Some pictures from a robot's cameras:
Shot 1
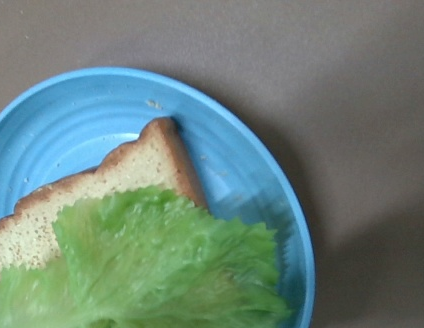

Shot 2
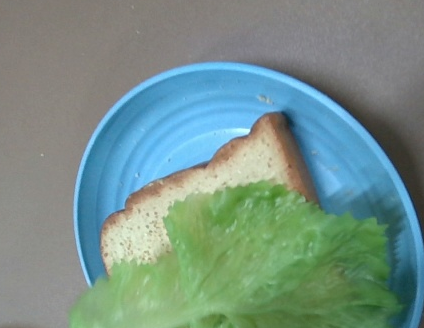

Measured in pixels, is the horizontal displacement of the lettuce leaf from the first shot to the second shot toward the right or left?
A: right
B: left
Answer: A
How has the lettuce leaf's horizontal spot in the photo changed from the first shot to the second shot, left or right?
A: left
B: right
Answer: B
